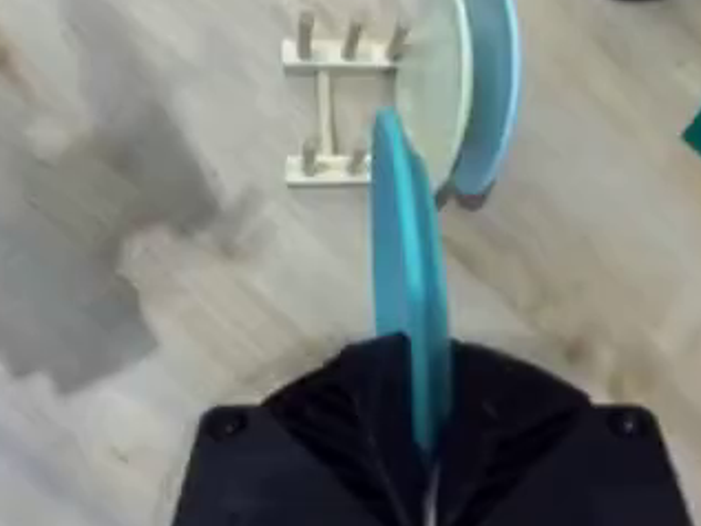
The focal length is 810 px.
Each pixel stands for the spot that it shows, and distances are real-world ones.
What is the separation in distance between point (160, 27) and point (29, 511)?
285 mm

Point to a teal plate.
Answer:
[410,275]

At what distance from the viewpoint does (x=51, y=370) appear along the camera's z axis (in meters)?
0.467

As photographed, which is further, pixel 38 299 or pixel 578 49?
pixel 578 49

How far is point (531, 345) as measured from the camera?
0.488 m

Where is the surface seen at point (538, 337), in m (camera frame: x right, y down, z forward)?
(0.116, 0.046, 0.488)

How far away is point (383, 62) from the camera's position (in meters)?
0.481

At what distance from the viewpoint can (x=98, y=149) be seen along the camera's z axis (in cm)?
47.9

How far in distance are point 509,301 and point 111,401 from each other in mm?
239

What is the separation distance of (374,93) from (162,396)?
0.217 m

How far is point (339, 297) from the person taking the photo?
0.482m

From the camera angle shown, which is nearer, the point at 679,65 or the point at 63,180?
the point at 63,180

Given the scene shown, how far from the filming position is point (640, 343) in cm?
49.2

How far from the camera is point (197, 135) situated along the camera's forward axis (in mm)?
484

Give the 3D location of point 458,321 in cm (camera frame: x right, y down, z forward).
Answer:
(6.6, 3.6, 48.5)

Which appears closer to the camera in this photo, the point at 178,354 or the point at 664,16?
the point at 178,354

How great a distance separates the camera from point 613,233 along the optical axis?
497 millimetres

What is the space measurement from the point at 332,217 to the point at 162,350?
0.408 feet
